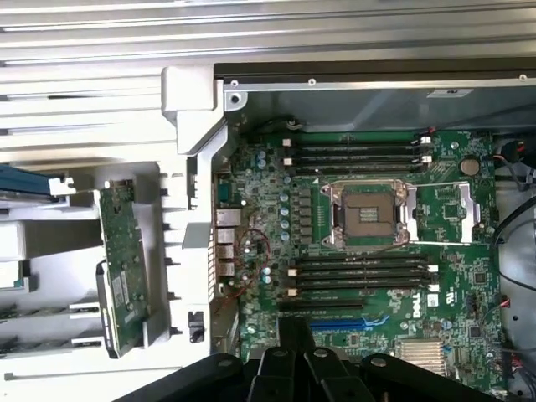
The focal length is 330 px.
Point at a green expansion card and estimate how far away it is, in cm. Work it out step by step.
Pixel: (121, 280)
Edges: (112, 181), (128, 351)
Apparent span = sqrt((128 - 112)^2 + (351 - 181)^2) = 171 px
Actual span ≈ 16.1 cm
Depth = focal length * actual span / apparent span = 330 * 16.1 / 171 = 31.1 cm
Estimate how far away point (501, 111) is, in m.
0.29
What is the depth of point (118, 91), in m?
0.39
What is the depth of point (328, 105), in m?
0.27
